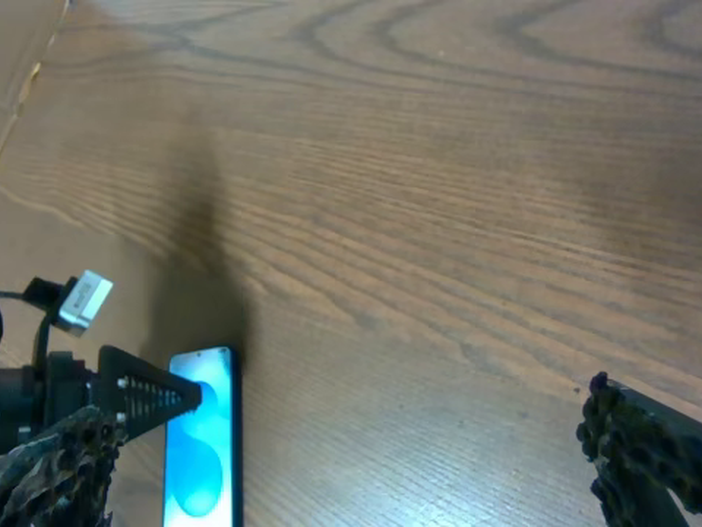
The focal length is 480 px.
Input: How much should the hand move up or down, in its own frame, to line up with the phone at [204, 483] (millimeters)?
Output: 238 millimeters down.
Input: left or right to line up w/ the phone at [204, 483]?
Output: Left.
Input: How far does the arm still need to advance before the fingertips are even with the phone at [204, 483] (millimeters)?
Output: 189 millimeters forward.
